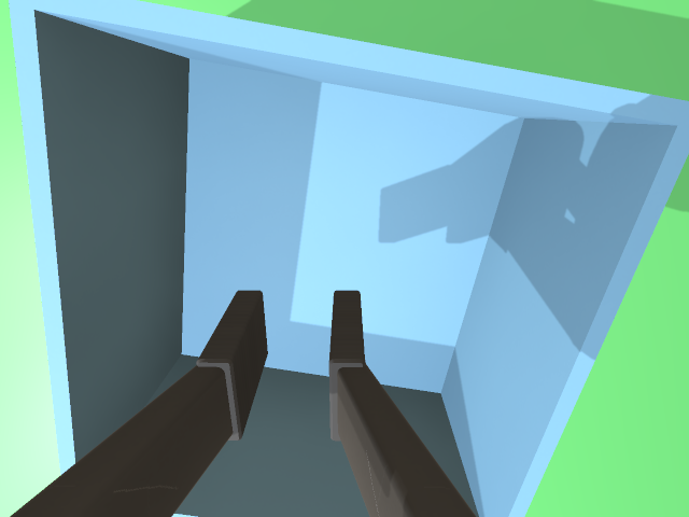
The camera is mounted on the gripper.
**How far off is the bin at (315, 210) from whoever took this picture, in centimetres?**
14.9 centimeters.

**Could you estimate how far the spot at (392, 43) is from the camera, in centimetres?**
13.2 centimeters.

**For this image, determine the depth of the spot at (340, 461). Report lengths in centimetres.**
13.3 centimeters.

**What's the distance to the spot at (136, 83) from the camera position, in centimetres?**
10.2 centimeters.

